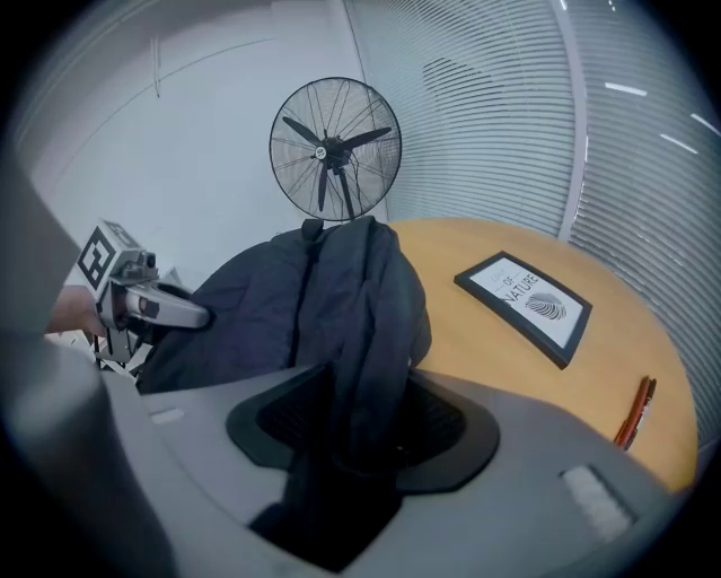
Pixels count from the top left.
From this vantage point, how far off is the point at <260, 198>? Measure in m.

Along the camera's viewing axis, the point at <260, 198> is 1.038m out.

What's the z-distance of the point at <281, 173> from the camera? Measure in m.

The point at <281, 173> lies at roughly 0.852m from the camera.

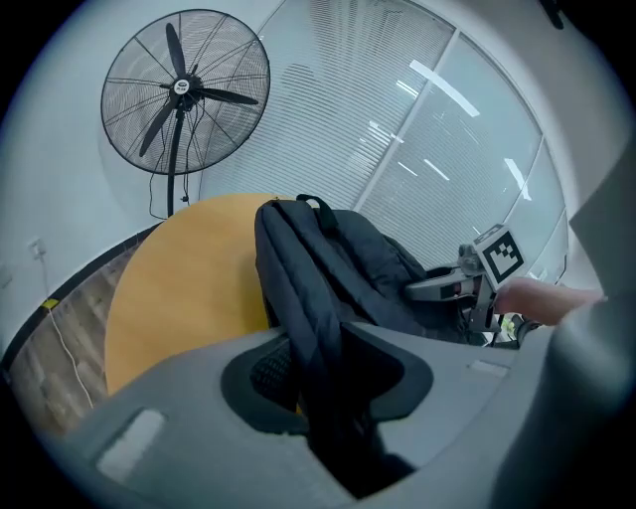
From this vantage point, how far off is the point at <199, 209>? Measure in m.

Along the camera's viewing axis, the point at <199, 209> is 0.273m out.

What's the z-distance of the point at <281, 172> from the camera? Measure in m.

The point at <281, 172> lies at roughly 0.803m from the camera.

